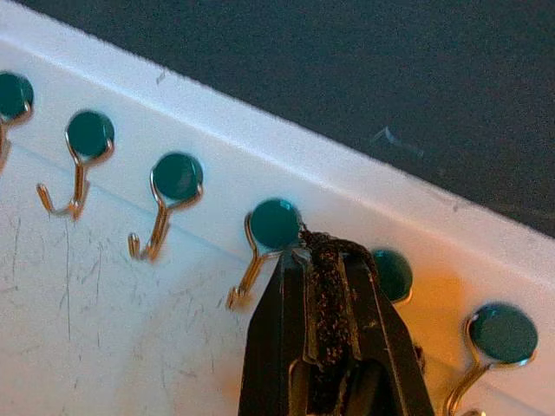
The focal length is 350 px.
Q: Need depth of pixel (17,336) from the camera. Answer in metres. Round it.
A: ~0.16 metres
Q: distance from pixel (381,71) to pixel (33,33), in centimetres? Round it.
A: ~15 centimetres
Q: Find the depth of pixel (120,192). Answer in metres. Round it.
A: ~0.14 metres
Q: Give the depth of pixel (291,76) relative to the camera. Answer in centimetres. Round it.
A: ~13 centimetres
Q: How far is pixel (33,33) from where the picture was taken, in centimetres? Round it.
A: ~15 centimetres
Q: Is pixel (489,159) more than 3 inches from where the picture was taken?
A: Yes
